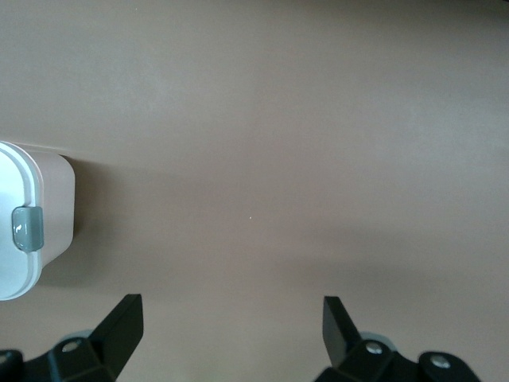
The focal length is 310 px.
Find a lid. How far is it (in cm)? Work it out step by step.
Location: (21, 235)
Opposite edges: (21, 149), (21, 294)
Apparent span = 294 − 149 = 145 px
Real span ≈ 21.9 cm
Distance from the camera = focal length × real span ÷ apparent span = 310 × 21.9 ÷ 145 = 46.8 cm
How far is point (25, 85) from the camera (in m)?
0.55
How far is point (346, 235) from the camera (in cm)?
60.1
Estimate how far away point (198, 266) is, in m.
0.61
